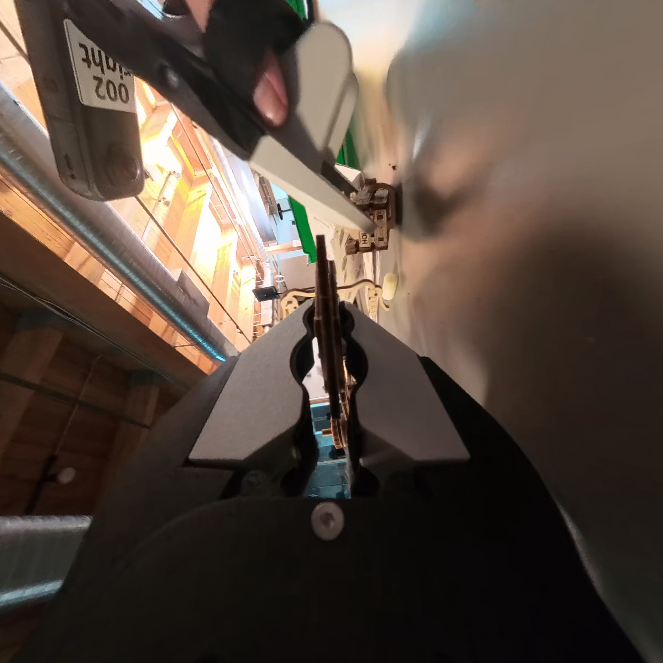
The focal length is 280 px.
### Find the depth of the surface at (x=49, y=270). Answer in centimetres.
214.4 centimetres

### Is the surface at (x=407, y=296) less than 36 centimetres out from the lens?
yes

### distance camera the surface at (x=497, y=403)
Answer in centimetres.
8.2 centimetres

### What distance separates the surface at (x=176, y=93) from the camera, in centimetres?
10.8 centimetres

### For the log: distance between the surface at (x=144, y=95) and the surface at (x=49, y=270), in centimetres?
444.2 centimetres

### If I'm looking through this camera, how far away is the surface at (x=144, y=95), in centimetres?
468.9 centimetres

